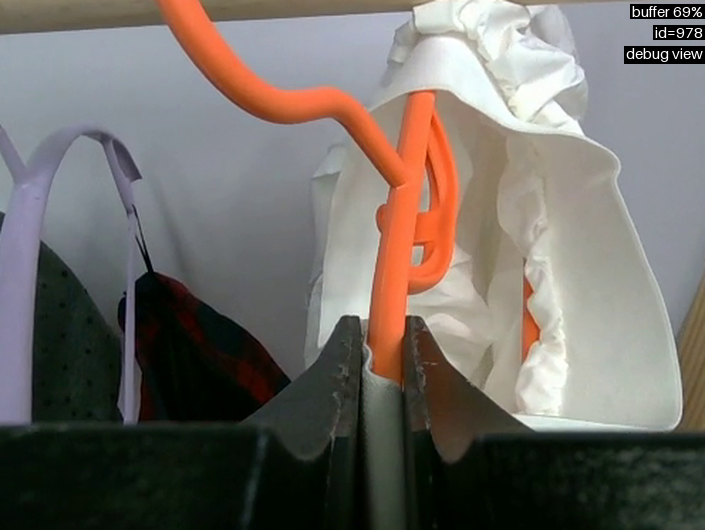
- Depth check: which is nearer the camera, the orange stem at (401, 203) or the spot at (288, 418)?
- The spot at (288, 418)
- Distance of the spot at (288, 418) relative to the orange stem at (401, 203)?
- 0.070 meters
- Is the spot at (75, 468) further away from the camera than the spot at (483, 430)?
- Nope
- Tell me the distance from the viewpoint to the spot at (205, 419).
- 0.409 meters
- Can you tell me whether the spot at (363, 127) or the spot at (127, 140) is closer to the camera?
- The spot at (363, 127)
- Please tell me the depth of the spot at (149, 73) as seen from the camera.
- 0.441 meters
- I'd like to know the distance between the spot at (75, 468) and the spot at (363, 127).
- 0.104 meters
